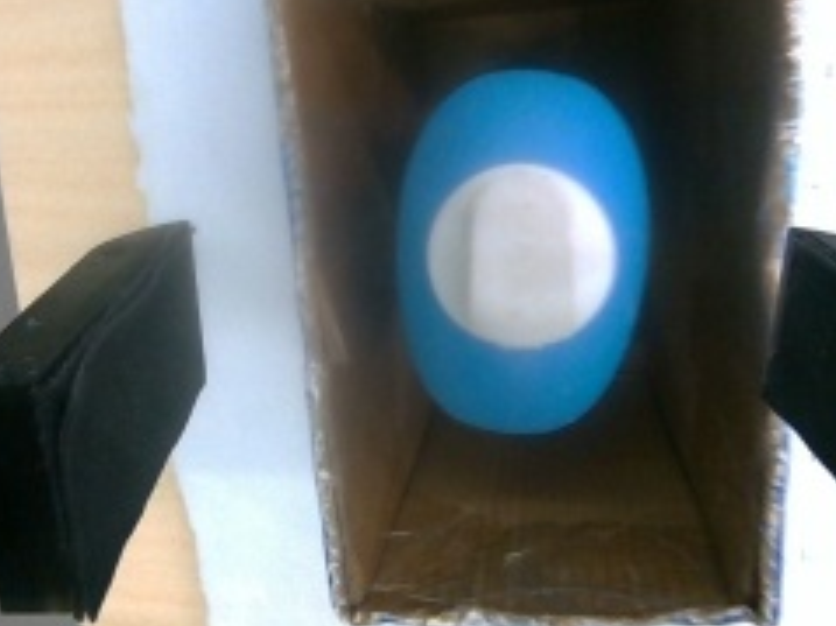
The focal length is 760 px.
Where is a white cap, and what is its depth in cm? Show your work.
Pixel: (522, 253)
Edges: (431, 257), (613, 257)
Size in pixels = 613 - 431 = 182 px
Real size ≈ 3.4 cm
Distance = focal length * real size / size in pixels = 760 * 3.4 / 182 = 14.2 cm
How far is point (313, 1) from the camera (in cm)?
17.7
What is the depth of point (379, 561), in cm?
20.4
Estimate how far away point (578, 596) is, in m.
0.18
